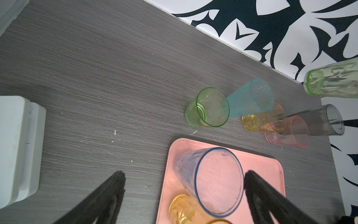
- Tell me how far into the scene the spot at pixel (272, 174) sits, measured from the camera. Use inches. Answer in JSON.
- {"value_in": 15.6}
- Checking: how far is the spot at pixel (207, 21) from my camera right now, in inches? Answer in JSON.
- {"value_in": 17.7}
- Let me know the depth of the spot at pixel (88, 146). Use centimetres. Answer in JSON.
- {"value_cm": 24.6}
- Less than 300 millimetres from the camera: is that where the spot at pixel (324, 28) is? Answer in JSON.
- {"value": false}
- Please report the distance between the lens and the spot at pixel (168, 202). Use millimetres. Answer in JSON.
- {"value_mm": 271}
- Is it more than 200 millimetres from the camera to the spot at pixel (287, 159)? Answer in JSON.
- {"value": true}
